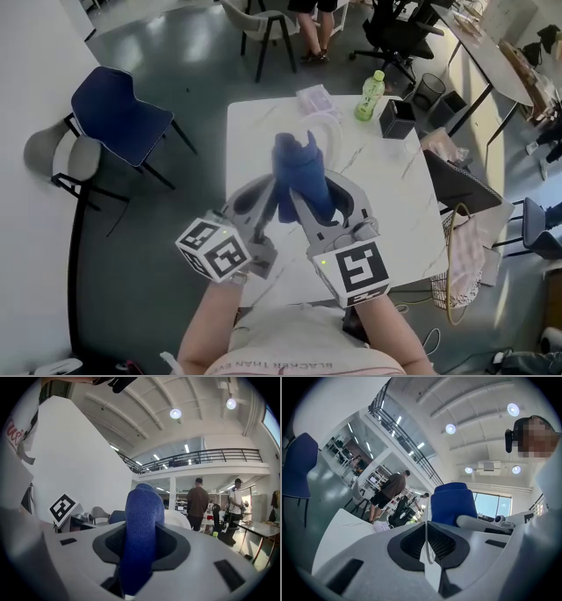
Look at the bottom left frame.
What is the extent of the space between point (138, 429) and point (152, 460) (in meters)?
3.406

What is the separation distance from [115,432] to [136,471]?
3795mm

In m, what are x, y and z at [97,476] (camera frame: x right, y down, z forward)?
(-1.084, -0.309, 1.429)

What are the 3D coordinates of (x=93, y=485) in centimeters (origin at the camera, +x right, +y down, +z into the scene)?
(-113.7, -7.0, 135.7)

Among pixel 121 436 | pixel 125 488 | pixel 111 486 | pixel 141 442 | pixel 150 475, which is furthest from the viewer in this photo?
pixel 141 442

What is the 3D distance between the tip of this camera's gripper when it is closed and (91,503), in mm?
1692

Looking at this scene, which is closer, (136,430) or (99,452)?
(99,452)

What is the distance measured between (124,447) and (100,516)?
684.6 cm

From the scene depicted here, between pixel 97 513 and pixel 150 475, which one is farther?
pixel 150 475

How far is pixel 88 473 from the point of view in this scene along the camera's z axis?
126.2 centimetres

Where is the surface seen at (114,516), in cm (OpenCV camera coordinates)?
(-54.4, 54.6, 121.3)

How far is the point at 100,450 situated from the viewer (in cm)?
146.0

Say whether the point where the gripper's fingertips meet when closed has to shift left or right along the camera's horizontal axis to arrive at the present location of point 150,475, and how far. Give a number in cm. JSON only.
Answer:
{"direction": "right", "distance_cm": 50.6}

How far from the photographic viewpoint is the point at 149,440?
4703 millimetres

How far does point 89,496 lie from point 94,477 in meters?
0.449

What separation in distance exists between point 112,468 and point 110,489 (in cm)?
61.5

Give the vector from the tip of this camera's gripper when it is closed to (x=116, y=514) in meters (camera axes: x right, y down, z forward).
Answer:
(-0.495, 0.469, 1.150)

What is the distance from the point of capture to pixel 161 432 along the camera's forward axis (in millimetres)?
3946

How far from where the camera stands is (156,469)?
4.220 meters

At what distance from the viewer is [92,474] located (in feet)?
4.415

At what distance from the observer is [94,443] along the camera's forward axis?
131.3cm

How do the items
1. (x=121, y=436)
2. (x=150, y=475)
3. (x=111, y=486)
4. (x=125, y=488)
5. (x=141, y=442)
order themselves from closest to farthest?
(x=111, y=486) < (x=125, y=488) < (x=150, y=475) < (x=121, y=436) < (x=141, y=442)

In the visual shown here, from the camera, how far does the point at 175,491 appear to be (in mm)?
2838

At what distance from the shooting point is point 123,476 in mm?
2060

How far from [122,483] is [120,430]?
532.8 centimetres

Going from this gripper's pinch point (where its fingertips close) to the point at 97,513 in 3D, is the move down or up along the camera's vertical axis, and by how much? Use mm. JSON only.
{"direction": "down", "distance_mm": 535}

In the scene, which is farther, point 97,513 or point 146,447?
point 146,447
